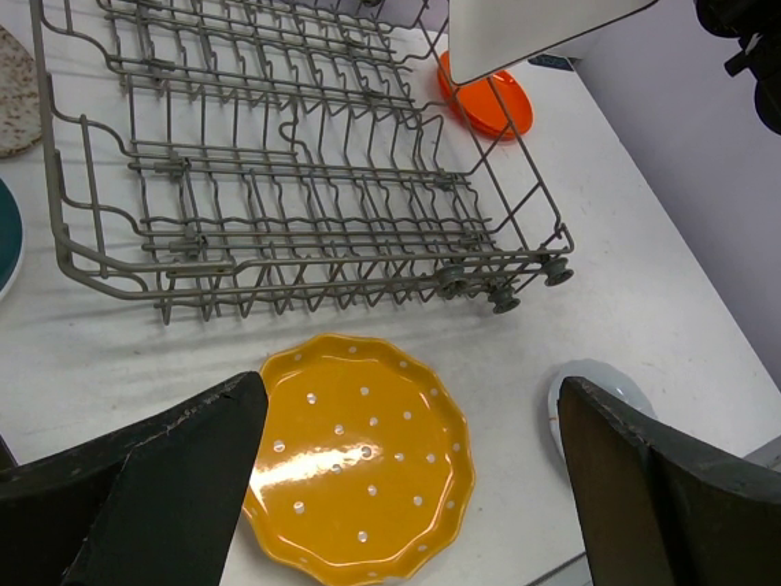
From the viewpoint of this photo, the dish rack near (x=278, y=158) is 53.2 centimetres away.
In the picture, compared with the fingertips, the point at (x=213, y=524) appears lower.
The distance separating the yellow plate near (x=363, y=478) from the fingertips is 28.8 centimetres.
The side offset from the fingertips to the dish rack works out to 14.6 centimetres left.
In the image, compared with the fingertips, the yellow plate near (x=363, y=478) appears lower.
